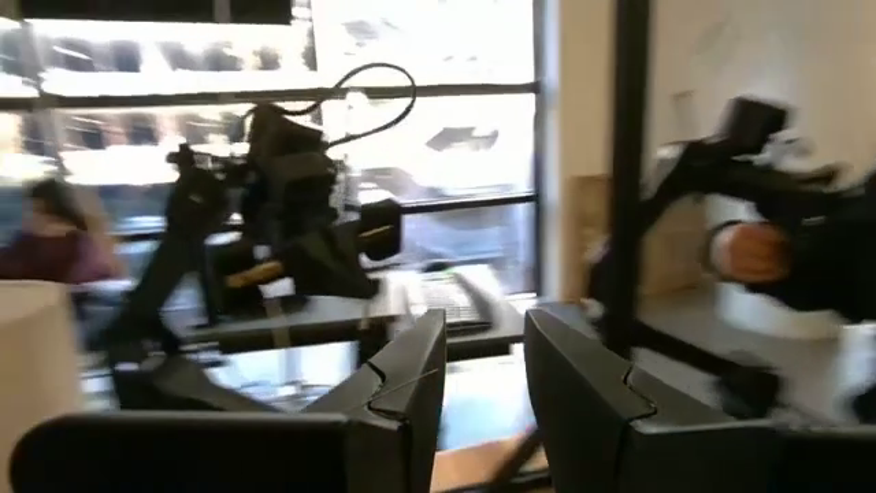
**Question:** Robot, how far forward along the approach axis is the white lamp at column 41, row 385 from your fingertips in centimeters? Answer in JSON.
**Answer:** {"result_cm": 17.6}

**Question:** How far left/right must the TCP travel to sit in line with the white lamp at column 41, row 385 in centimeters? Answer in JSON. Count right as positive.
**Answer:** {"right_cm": -30.9}

